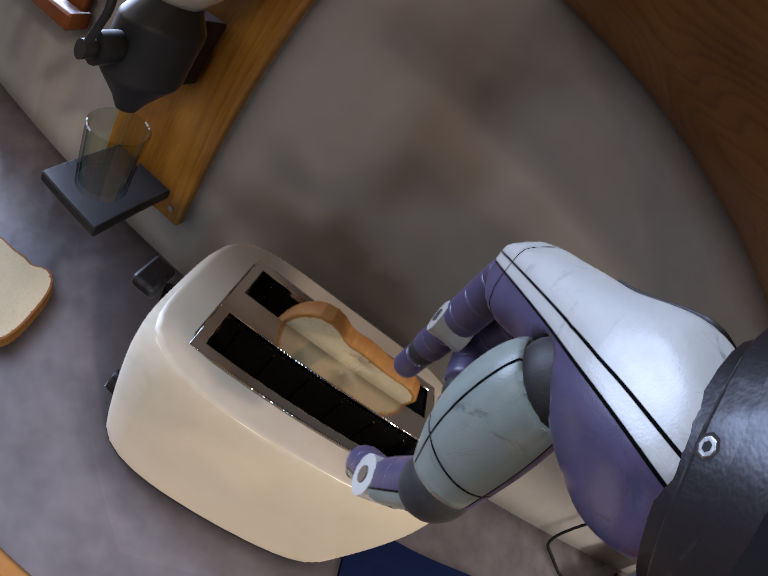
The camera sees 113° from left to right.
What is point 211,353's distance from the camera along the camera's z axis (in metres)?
0.211

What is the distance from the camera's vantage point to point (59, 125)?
1.293 feet

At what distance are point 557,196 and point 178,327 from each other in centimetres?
31.9

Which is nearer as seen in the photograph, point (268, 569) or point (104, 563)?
point (104, 563)

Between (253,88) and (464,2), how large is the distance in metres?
0.207

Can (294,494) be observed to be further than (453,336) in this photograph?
Yes

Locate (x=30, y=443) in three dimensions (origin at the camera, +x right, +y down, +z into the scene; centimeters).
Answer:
(-30.7, 13.5, 22.1)

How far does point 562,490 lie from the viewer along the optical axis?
0.517 metres

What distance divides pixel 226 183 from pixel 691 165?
18.53 inches

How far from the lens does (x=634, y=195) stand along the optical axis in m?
0.303

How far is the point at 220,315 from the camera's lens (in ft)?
0.766

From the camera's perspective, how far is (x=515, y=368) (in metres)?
0.078

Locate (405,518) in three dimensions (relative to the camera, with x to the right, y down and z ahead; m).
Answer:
(0.014, 0.154, 0.231)

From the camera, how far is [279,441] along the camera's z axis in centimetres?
20.5

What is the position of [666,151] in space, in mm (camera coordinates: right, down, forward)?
(256, -124, 275)

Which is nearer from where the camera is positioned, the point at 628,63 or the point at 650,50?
the point at 650,50

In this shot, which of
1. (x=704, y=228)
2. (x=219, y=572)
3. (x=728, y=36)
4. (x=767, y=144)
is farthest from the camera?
(x=704, y=228)

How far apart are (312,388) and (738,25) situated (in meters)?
0.324

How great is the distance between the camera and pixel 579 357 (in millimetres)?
65

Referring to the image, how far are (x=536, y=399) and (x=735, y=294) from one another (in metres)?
0.435

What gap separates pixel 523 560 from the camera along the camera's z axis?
0.506 meters

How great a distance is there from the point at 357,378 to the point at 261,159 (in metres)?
0.238

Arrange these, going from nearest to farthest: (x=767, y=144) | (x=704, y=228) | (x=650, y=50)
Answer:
1. (x=767, y=144)
2. (x=650, y=50)
3. (x=704, y=228)
